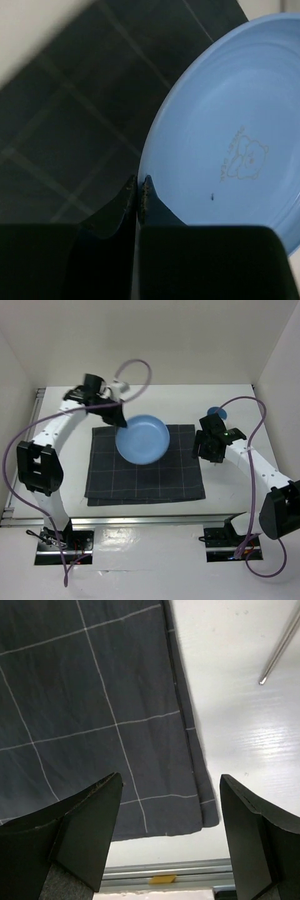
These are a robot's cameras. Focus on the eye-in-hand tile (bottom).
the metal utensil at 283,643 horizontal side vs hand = Right
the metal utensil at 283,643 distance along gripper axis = 5 in
